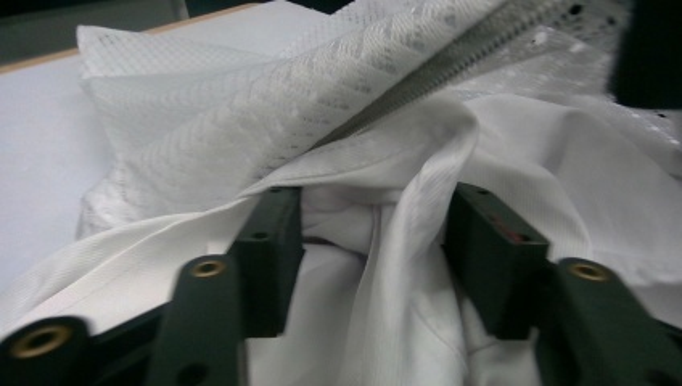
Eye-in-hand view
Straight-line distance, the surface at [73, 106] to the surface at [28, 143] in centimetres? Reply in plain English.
Measured point to point, the surface at [73, 106] and the surface at [28, 143] are 4.9 cm apart.
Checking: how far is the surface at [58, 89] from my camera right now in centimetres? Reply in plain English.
In this image, the depth of the surface at [58, 89] is roughly 28.9 cm.
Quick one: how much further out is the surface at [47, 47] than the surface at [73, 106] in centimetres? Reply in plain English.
The distance from the camera to the surface at [47, 47] exceeds that to the surface at [73, 106] by 96.0 cm.
